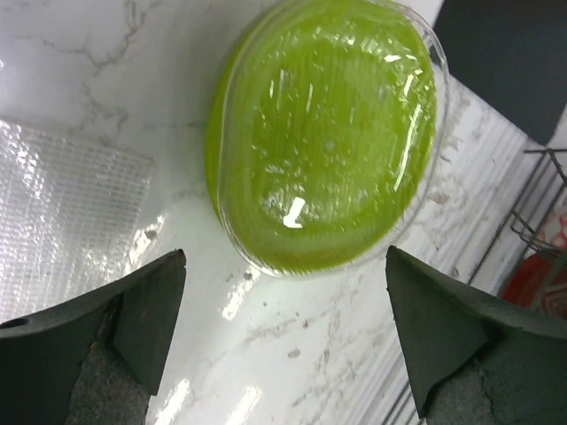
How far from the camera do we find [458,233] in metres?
0.315

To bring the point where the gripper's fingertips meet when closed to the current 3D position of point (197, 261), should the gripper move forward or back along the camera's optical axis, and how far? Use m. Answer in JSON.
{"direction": "forward", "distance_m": 0.037}

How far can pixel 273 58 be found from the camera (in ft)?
0.485

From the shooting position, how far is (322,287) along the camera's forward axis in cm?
24.6

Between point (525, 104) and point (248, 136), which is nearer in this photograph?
point (248, 136)

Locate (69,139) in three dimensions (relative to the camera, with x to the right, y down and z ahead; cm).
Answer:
(-8.8, -3.0, 13.7)

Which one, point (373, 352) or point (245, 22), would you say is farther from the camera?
point (373, 352)

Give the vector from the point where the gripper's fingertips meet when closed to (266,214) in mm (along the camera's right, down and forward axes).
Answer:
(-10, -18, 28)

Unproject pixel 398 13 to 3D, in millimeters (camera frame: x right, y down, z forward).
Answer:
(54, -98, 168)

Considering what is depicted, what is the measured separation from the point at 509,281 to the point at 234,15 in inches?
15.73

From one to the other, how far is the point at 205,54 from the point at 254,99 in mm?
31

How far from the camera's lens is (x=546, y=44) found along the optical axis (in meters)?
0.283

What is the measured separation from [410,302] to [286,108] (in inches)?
3.98

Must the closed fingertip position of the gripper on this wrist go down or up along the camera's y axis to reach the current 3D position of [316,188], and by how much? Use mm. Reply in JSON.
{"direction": "up", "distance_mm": 33}

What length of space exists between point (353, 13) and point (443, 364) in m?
0.146

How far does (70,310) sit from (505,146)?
1.121ft

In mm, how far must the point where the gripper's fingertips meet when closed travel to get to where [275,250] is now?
39

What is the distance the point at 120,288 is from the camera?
0.328 ft

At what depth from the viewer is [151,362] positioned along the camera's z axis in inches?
4.39

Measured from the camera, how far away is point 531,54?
27.6cm

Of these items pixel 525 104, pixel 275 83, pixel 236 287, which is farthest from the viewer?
pixel 525 104

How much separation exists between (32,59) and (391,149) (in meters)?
0.176

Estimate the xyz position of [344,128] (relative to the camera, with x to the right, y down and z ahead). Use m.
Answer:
(0.030, -0.045, 0.185)

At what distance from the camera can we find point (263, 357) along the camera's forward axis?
0.786ft

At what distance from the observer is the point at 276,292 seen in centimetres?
22.4

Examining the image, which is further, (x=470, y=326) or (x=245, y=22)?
(x=245, y=22)

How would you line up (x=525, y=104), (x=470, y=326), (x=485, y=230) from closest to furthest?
(x=470, y=326) → (x=525, y=104) → (x=485, y=230)
